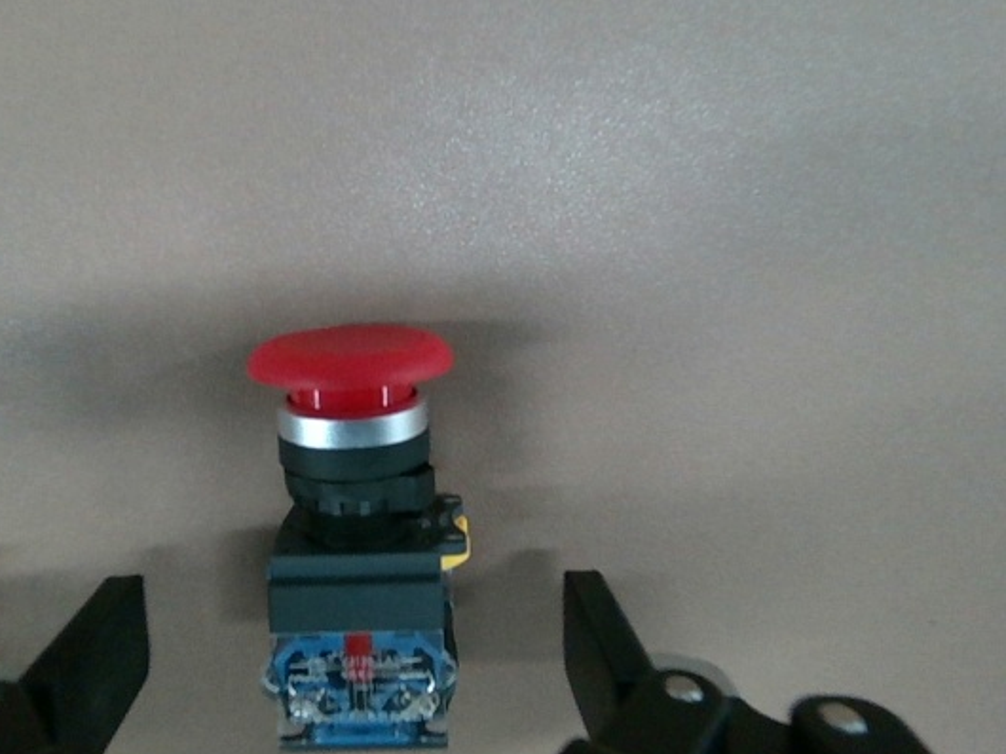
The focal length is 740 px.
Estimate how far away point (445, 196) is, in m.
0.16
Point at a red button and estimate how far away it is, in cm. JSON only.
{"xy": [342, 371], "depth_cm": 13.8}
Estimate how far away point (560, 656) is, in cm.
16.7
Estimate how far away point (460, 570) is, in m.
0.17
